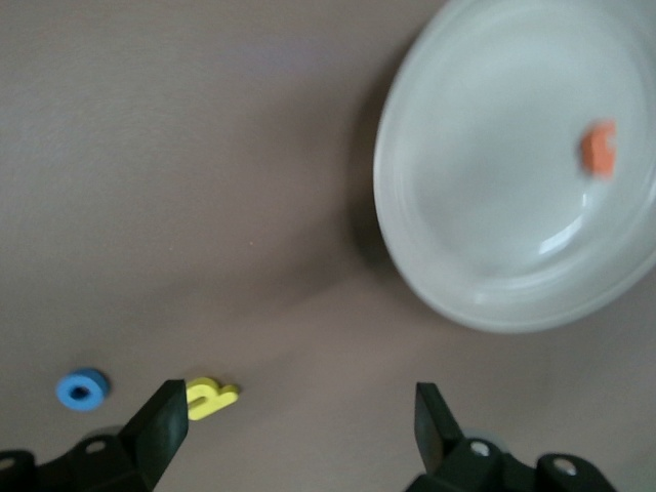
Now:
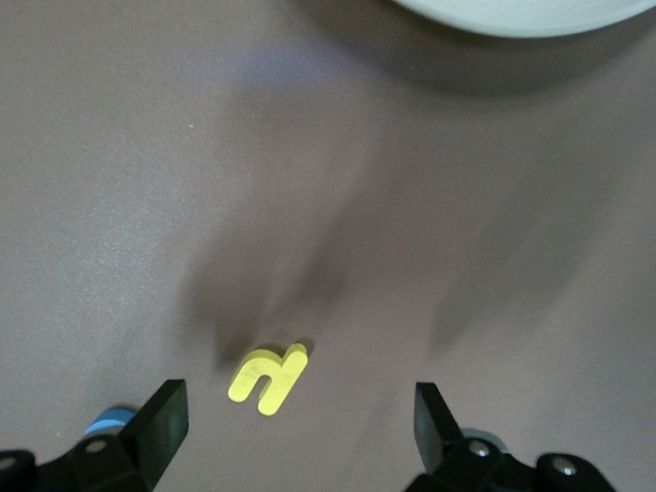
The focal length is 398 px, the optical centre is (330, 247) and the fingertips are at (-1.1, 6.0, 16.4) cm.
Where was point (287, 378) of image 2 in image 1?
[217, 404]
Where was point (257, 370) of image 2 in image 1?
[202, 392]
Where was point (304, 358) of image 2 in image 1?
[235, 397]
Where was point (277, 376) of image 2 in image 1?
[211, 400]
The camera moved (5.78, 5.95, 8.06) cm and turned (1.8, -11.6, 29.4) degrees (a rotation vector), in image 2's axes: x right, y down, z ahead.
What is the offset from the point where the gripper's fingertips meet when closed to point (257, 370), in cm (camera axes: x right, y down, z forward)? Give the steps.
Same point in image 1: (202, 392)
Lens distortion: small
Corrected for the turn = (202, 392) rotated by (-1.8, 11.6, -29.4) degrees = (370, 426)
Disparity in x = 370 - 257 = 113 px
Pixels from centre = 370 - 330 = 40 px
Depth = (focal length * move right - pixels from centre * move ahead) / disparity = (398 * 5.78 - 40 * 8.06) / 113 = (2300.44 - 322.4) / 113 = 1978.04 / 113 = 17.5 cm
Right of the camera = (x - centre x) * depth / focal length = (257 - 330) * 17.5 / 398 = -3.2 cm
Down from the camera = (y - centre y) * depth / focal length = (370 - 247) * 17.5 / 398 = 5.4 cm
From the fingertips = (right, down, depth) - fingertips = (-3.2, 5.4, 17.5) - (-1.1, 6.0, 16.4) = (-2.1, -0.6, 1.1) cm
Would closing now pinch that exact spot? maybe
